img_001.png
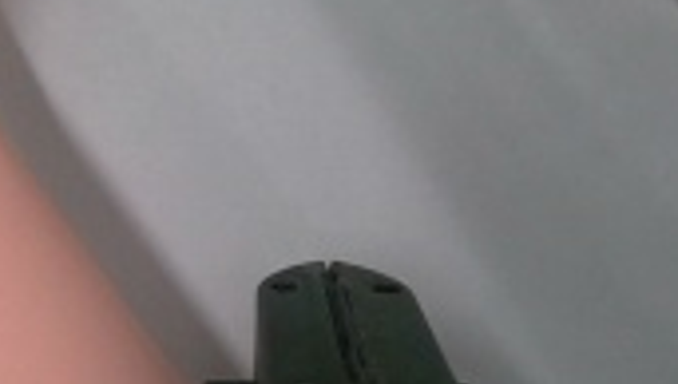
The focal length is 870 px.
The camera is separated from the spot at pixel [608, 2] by 139 millimetres.
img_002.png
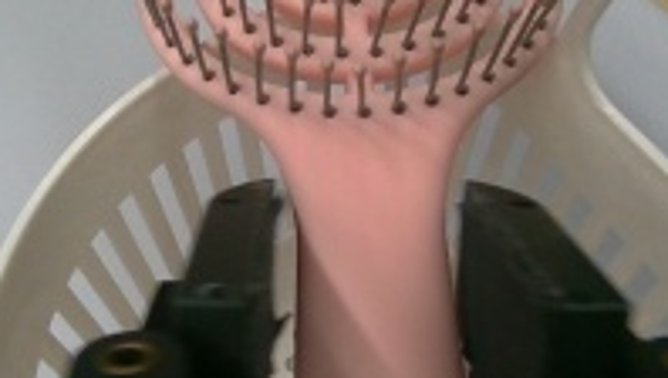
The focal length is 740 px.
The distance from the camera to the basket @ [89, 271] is 103 millimetres.
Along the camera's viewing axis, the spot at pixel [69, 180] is 109 millimetres out.
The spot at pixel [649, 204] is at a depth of 120 millimetres.
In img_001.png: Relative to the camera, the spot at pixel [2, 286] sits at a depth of 97 millimetres.
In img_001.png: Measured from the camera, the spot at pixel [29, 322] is 96 millimetres away.
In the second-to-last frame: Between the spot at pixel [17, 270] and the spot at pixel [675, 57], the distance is 99 millimetres.
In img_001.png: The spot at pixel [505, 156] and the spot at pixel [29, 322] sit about 71 millimetres from each other.
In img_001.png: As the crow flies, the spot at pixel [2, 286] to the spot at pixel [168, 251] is 31 millimetres.
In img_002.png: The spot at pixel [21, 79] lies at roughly 252 millimetres from the camera.
